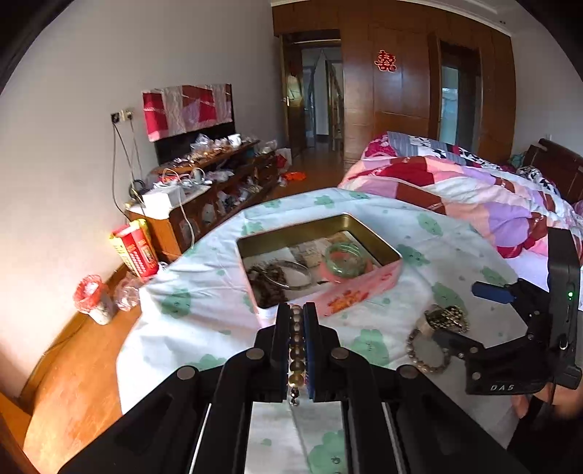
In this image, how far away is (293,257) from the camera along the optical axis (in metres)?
0.354

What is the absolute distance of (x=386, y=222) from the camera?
0.423m

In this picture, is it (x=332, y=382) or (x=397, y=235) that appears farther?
(x=397, y=235)

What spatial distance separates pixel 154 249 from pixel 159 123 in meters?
0.812

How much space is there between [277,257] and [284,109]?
10.546ft

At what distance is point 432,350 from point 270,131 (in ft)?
9.739

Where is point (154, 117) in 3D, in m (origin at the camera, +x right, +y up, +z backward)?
(-0.857, 0.818, -0.996)

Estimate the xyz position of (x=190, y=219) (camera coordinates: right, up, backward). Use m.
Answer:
(-0.608, 0.185, -1.206)

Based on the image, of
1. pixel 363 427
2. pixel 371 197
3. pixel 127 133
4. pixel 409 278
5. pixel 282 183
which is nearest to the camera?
pixel 363 427

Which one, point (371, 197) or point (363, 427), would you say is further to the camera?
point (371, 197)

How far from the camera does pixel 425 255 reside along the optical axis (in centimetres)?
33.8

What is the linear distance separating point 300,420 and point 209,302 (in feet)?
0.611

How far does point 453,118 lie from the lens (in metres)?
2.463

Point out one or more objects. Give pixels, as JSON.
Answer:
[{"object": "pale bead string", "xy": [296, 350]}]

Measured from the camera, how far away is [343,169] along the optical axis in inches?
113.17

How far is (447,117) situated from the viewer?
8.187 feet

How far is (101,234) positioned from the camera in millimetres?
999

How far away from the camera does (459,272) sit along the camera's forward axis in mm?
293
